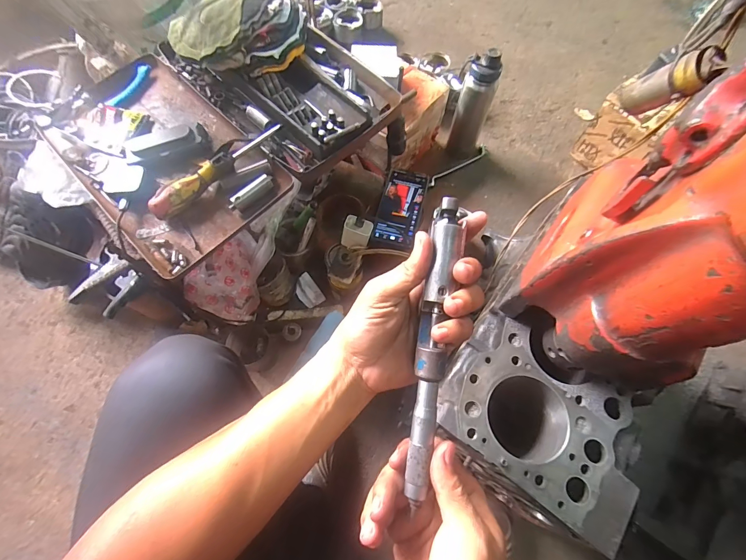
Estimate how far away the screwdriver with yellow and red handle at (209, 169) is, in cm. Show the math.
Edge pixels: (155, 216), (279, 123)
Actual size ≈ 20.4 cm
Apparent size = √((279 − 155)² + (216 − 123)²) = 155 px
Focal length ≈ 350 px
Depth = focal length × actual size ÷ apparent size = 350 × 20.4 ÷ 155 = 46.1 cm
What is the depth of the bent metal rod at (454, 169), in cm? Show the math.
Edge pixels: (428, 184), (486, 149)
Actual size ≈ 18.4 cm
Apparent size = √((486 − 428)² + (184 − 149)²) = 68 px
Depth = focal length × actual size ÷ apparent size = 350 × 18.4 ÷ 68 = 94.7 cm
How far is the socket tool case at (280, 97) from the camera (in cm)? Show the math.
Edge pixels: (156, 49), (403, 154)
Actual size ≈ 40.5 cm
Apparent size = √((403 − 156)² + (154 − 49)²) = 268 px
Depth = focal length × actual size ÷ apparent size = 350 × 40.5 ÷ 268 = 52.9 cm
